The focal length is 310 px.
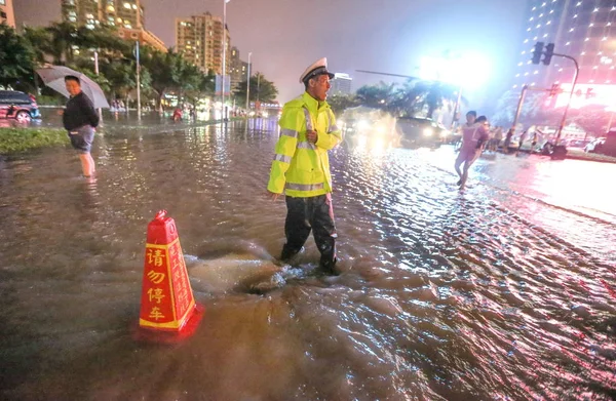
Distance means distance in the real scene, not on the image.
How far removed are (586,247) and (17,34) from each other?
4485 centimetres

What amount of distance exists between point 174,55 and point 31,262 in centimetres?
4916

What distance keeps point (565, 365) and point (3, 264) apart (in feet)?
16.6

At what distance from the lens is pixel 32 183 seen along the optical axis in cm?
594

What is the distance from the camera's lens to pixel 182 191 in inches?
242

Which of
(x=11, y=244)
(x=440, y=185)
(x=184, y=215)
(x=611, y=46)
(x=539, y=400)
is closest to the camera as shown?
(x=539, y=400)

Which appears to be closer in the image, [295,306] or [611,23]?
[295,306]

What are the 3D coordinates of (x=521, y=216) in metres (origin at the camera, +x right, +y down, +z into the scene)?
(4.22, 0.33, 6.16)

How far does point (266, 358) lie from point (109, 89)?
43229 mm

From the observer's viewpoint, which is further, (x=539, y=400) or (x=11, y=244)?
(x=11, y=244)

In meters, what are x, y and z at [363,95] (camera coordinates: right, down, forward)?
(13.62, -25.50, 75.69)

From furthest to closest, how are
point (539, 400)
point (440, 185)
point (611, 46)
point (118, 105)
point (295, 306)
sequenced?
1. point (611, 46)
2. point (118, 105)
3. point (440, 185)
4. point (295, 306)
5. point (539, 400)

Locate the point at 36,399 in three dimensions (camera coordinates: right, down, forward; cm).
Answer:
(-151, 111, 173)

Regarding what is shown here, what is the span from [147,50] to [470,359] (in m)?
52.0

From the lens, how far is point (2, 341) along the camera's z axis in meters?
2.12

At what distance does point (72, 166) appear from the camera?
7520 millimetres

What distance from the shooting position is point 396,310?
112 inches

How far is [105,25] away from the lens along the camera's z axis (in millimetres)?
37938

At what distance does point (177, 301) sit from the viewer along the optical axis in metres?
2.17

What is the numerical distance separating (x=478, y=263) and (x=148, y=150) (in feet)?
35.5

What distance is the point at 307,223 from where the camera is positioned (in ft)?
10.8

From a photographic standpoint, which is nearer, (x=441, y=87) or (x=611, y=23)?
(x=441, y=87)

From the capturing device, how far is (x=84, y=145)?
6.22 metres
